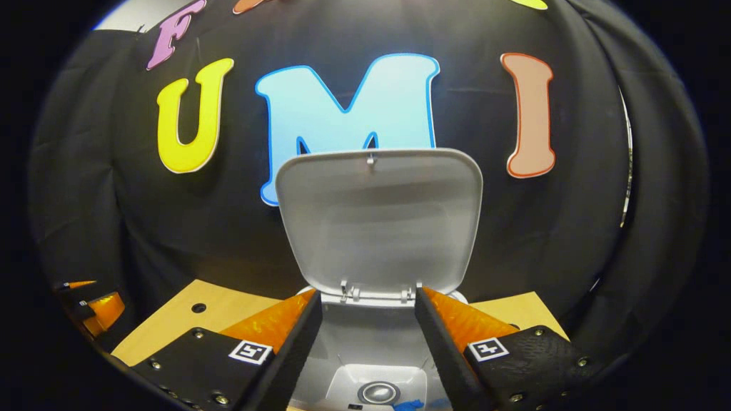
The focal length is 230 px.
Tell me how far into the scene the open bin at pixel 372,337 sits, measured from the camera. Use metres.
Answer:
0.294 metres
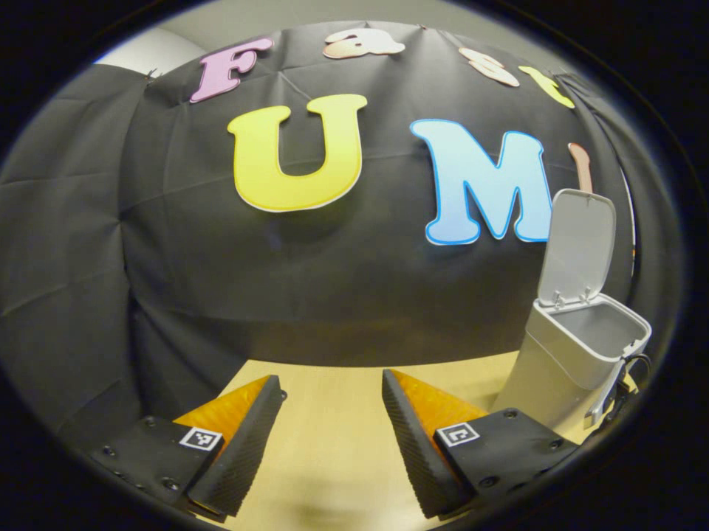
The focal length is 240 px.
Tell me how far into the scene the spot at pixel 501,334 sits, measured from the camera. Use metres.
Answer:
0.584 metres
